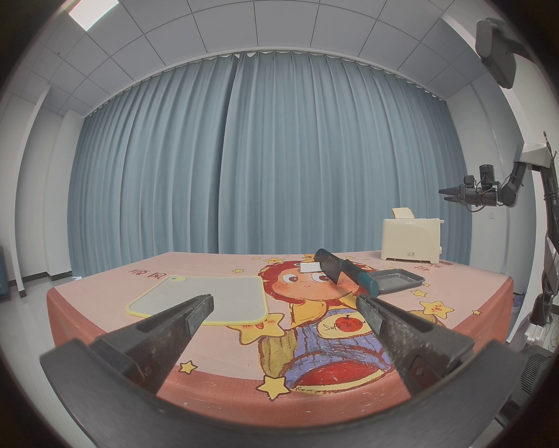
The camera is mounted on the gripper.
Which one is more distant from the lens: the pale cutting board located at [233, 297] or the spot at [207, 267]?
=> the spot at [207, 267]
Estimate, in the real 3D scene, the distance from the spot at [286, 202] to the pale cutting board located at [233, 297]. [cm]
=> 95.8cm
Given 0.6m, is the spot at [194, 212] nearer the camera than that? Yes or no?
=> no
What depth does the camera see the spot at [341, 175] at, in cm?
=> 118.1cm
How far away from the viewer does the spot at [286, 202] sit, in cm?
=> 116.8cm
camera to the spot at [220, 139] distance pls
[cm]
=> 113.9cm
